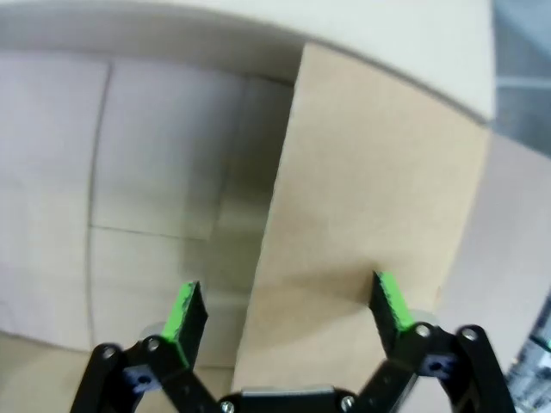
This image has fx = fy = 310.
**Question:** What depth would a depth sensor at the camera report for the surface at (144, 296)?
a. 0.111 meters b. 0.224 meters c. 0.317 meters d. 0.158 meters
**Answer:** b.

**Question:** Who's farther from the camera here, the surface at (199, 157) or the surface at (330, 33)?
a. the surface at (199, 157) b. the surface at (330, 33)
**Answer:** a.

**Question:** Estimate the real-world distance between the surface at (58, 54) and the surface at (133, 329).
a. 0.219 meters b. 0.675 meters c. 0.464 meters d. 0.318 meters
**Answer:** a.

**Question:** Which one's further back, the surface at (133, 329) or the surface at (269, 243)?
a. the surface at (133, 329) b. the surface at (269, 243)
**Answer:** a.

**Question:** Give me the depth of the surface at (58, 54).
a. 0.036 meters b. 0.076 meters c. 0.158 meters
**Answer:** c.

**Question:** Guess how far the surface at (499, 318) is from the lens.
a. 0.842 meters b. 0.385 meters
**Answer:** b.

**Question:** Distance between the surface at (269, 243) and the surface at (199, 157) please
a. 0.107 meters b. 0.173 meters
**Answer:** a.

